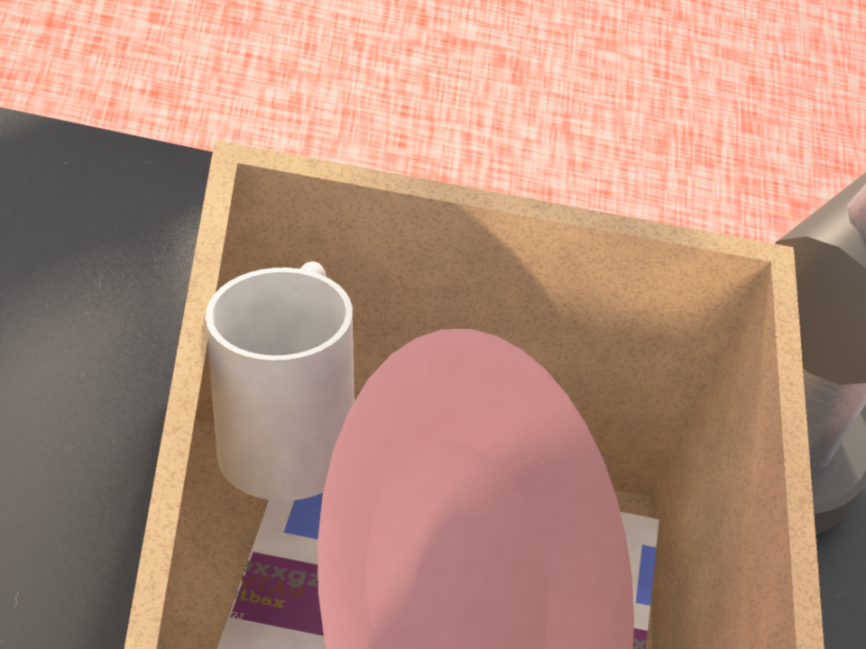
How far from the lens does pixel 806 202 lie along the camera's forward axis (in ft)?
7.469

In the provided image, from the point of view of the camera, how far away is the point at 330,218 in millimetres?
1020

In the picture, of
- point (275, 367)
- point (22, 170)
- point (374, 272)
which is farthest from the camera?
point (22, 170)

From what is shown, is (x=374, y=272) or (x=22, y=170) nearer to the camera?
(x=374, y=272)

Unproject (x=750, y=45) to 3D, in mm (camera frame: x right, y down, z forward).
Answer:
(382, -336, 2426)

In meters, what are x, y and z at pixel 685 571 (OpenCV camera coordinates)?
(0.136, 0.133, 1.084)

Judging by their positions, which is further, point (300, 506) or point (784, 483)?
point (300, 506)

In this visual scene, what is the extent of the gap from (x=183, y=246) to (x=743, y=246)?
14.87 inches

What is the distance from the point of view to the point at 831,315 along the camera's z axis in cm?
106.0

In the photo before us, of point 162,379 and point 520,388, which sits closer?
point 520,388

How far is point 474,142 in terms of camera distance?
222.7 cm

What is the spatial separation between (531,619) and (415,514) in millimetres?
97

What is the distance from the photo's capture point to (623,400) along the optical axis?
1.122 metres

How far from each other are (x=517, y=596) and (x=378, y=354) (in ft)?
0.648

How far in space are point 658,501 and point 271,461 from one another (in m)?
0.309

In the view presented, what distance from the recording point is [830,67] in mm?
2432

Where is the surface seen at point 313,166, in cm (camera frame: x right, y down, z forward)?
(-5.9, -7.9, 100.2)

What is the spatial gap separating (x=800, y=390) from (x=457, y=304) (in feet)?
0.633

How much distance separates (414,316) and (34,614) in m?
0.255

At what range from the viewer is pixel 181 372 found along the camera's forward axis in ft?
2.973

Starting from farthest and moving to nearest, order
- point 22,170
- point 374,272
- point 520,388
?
1. point 22,170
2. point 374,272
3. point 520,388

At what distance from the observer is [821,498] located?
1175 millimetres

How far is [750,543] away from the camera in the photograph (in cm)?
97.5
